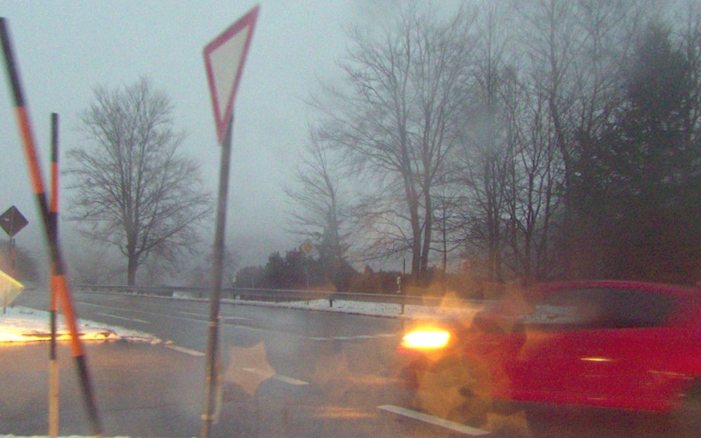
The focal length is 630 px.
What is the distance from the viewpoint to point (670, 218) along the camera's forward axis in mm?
25208

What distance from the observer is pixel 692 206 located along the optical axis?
24.7 m

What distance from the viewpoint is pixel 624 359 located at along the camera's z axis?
21.9ft

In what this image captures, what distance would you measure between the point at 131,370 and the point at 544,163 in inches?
712

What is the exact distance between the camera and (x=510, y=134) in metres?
22.6

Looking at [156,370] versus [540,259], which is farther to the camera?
[540,259]

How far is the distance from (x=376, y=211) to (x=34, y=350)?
79.1 feet

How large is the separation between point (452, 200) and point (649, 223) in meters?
7.44

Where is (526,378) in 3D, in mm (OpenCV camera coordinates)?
(1821, 1617, 6822)

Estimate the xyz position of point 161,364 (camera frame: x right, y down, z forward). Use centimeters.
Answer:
(-278, 206, 889)

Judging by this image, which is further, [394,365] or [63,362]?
[394,365]

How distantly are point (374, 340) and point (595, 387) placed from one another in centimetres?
674

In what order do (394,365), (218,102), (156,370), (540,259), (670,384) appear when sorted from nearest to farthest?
(218,102) < (670,384) < (156,370) < (394,365) < (540,259)

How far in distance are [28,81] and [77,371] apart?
6674 millimetres

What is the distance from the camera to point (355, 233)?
35.1 meters

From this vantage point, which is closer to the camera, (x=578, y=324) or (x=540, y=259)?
(x=578, y=324)

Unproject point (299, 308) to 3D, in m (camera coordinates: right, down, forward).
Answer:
(-2.26, 3.76, 27.42)

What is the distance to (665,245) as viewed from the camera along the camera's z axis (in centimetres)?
2238

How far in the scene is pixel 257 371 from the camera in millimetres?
8742

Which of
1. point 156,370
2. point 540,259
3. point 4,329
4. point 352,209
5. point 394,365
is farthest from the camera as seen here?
point 352,209

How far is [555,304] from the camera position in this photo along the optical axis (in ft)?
22.8

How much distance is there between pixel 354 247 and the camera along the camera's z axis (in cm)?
3368

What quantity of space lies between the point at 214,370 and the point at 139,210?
42.2 metres
